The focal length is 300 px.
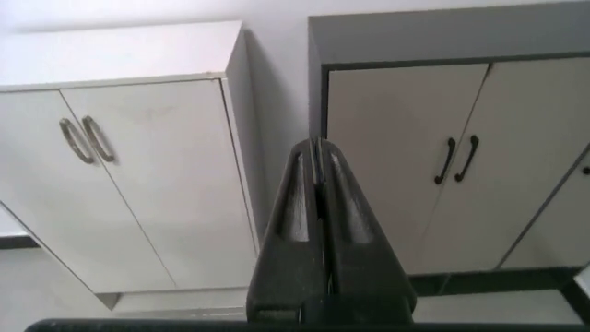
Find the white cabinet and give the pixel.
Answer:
(129, 158)

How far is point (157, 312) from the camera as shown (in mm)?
1006
